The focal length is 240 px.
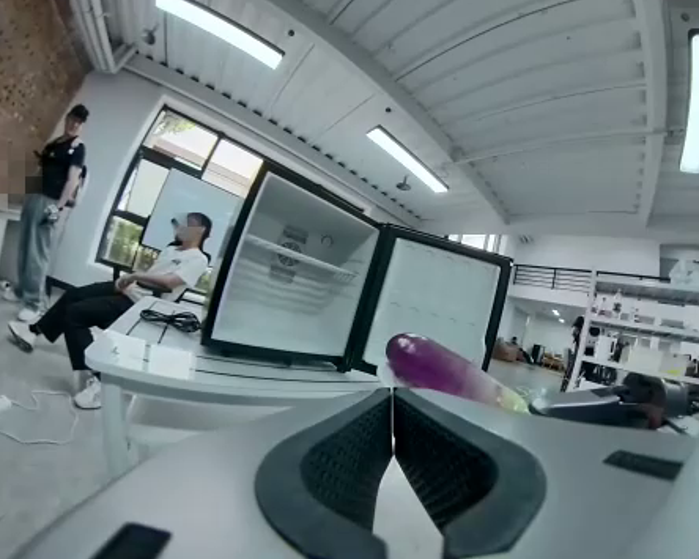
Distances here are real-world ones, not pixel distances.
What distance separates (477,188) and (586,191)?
1.397 m

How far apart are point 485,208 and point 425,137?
1.817 meters

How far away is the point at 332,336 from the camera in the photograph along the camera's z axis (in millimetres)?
805

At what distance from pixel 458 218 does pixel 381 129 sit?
98.81 inches

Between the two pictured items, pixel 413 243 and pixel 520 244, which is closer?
pixel 413 243

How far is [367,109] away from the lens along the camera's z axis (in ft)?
7.381

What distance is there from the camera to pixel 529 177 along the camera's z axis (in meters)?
2.231

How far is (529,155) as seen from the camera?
75.14 inches

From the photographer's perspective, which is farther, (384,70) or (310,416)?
(384,70)

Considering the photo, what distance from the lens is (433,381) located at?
15.4 cm

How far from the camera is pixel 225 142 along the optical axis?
3.122m

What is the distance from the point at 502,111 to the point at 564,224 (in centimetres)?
207.8

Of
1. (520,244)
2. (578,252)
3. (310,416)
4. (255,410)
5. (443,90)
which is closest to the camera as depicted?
(310,416)

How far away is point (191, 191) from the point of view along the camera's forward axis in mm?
2606

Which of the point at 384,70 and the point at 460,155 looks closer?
the point at 384,70

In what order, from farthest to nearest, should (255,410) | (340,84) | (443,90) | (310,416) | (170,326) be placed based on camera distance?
1. (340,84)
2. (443,90)
3. (170,326)
4. (255,410)
5. (310,416)

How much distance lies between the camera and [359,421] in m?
0.084

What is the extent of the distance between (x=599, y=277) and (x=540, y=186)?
1.339 metres

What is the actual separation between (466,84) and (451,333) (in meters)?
2.096

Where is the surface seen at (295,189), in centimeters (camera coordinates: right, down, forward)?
(-14.8, -23.7, 61.2)

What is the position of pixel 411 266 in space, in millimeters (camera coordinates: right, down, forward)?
(189, -39, 706)

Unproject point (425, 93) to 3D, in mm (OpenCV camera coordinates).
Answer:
(650, -1724, 1770)

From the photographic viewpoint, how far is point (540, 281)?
3.349m
